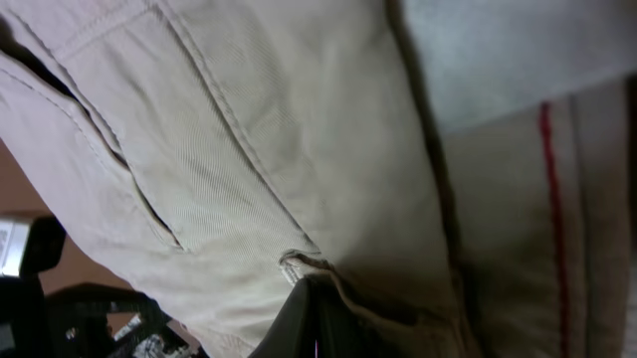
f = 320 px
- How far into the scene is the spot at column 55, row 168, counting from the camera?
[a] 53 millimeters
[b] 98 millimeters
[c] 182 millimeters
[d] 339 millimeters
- c
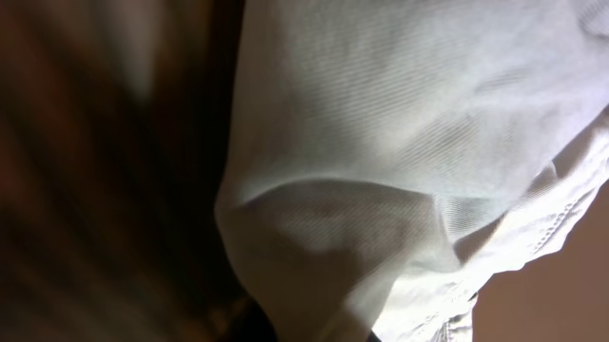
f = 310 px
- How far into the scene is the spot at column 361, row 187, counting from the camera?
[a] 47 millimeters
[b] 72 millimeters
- b
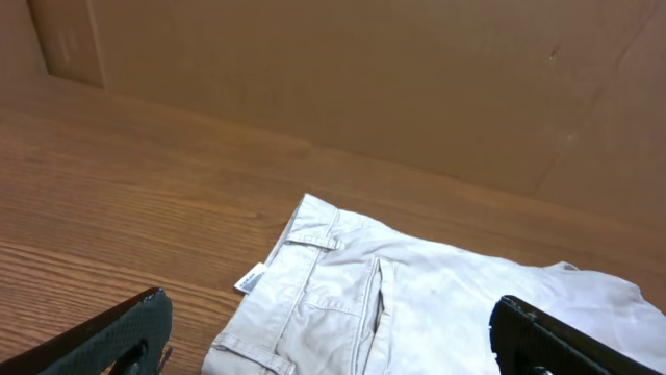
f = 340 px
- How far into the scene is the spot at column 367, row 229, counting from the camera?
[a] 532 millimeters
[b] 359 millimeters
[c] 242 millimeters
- b
